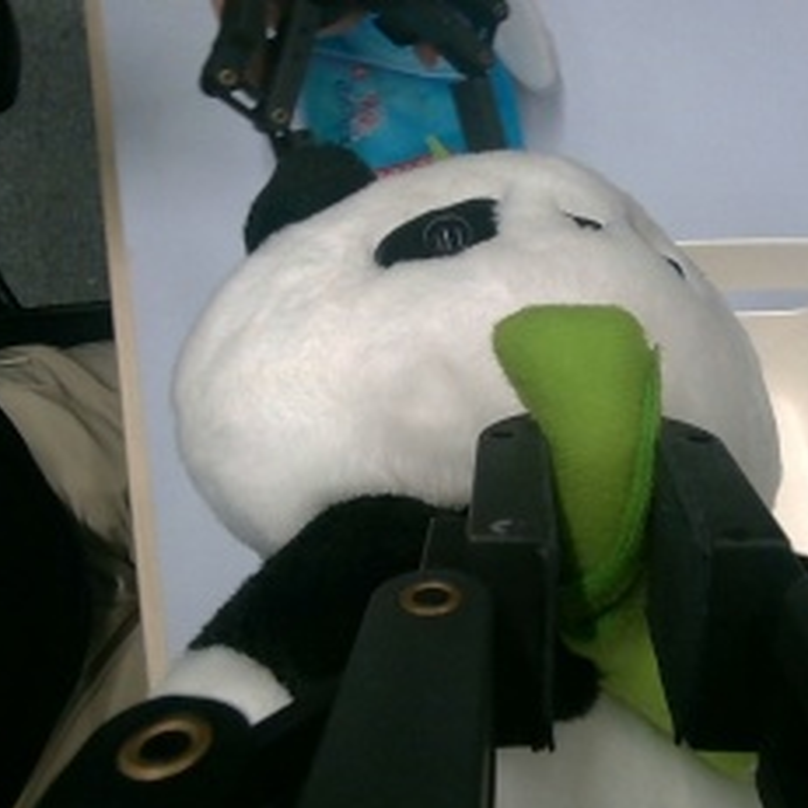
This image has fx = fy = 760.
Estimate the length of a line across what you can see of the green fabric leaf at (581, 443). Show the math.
Real size ≈ 5.1 cm
Edge pixels: (574, 307), (593, 660)
Size in pixels = √((593 − 574)² + (660 − 307)²) = 354 px
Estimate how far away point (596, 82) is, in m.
0.509
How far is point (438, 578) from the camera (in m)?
0.072
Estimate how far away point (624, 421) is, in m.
0.100
